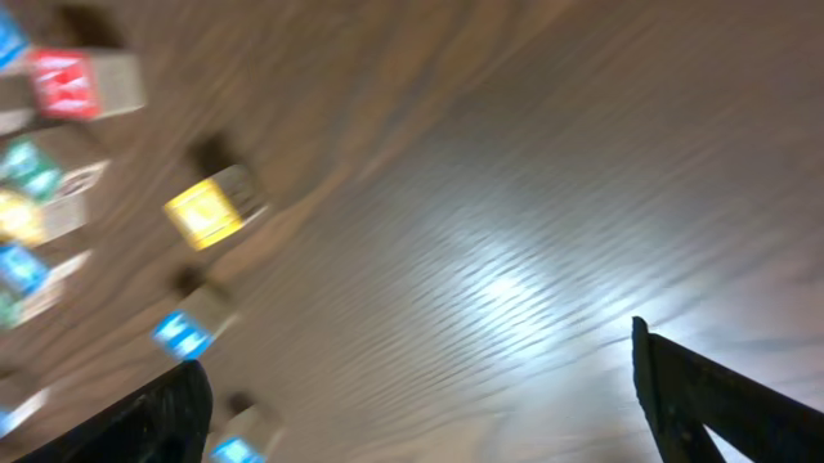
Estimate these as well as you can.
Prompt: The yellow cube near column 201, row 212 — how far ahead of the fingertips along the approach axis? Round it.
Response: ~13 centimetres.

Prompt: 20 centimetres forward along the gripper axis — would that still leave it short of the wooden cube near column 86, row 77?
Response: Nope.

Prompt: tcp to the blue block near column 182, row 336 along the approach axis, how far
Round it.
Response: ~14 centimetres.

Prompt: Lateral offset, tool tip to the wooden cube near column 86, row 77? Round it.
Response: Left by 16 centimetres.

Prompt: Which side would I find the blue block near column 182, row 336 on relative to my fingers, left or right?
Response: Left.

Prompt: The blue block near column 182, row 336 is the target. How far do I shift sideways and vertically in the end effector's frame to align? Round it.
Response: Left by 14 centimetres and down by 10 centimetres.

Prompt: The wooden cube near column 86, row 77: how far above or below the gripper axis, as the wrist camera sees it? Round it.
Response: Up by 6 centimetres.

